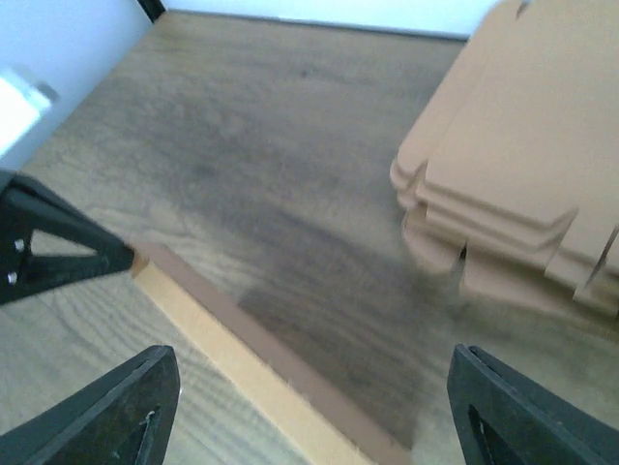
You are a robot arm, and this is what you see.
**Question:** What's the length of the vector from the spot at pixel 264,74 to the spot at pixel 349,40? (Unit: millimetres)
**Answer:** 129

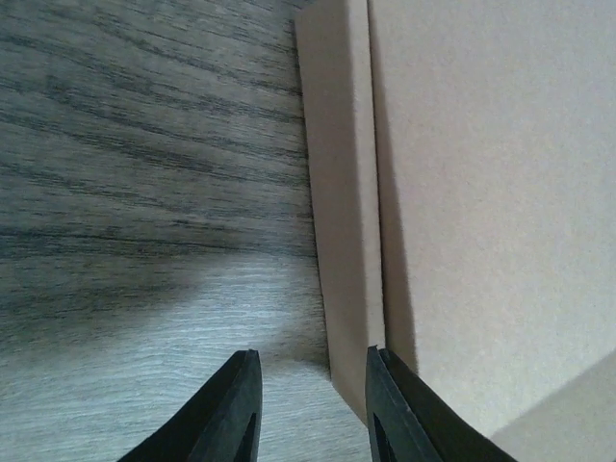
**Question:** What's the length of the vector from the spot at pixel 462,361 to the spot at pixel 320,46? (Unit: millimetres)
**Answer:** 100

